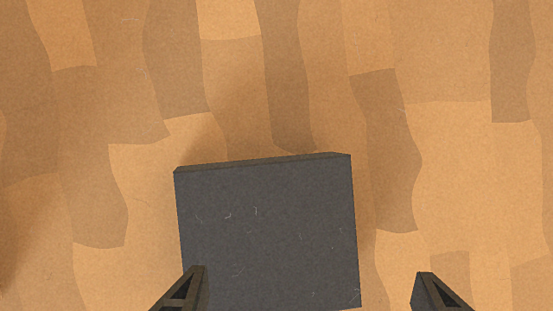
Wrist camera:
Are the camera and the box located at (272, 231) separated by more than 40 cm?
No.
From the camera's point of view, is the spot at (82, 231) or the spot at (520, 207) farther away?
The spot at (520, 207).
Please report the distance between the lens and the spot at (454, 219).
~20.8 cm.
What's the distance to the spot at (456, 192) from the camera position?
~20.8 cm.
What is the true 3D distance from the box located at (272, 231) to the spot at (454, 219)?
~9.8 cm.
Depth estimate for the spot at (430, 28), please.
~20.1 cm.
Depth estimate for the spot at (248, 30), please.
~18.8 cm.
